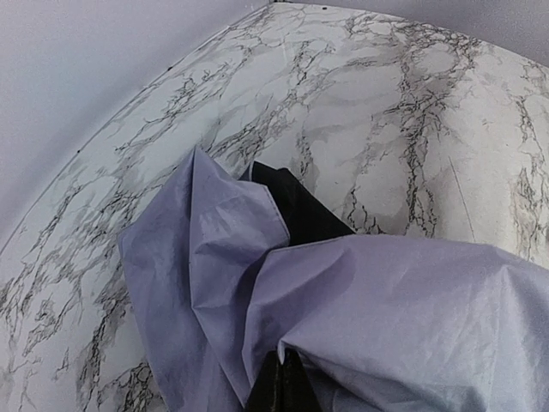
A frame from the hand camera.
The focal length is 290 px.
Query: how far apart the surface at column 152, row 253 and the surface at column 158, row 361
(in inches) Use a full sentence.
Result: The direct distance between the surface at column 152, row 253 and the surface at column 158, row 361 works out to 3.3 inches.
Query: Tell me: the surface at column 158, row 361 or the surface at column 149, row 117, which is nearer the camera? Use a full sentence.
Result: Between the surface at column 158, row 361 and the surface at column 149, row 117, the lens is nearest to the surface at column 158, row 361.
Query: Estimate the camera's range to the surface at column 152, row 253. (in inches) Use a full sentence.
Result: The depth at the surface at column 152, row 253 is 8.3 inches.
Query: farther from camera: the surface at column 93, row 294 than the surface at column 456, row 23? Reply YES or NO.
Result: NO
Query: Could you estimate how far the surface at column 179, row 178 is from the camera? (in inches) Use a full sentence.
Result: The photo places the surface at column 179, row 178 at a depth of 9.2 inches.
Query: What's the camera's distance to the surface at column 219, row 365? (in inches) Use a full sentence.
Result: The distance from the camera to the surface at column 219, row 365 comes out to 6.5 inches.
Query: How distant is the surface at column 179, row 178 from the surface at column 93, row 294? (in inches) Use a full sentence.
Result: The distance from the surface at column 93, row 294 to the surface at column 179, row 178 is 5.1 inches.
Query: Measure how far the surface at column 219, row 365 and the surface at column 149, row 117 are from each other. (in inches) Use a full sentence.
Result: The straight-line distance between the surface at column 219, row 365 and the surface at column 149, row 117 is 12.0 inches.
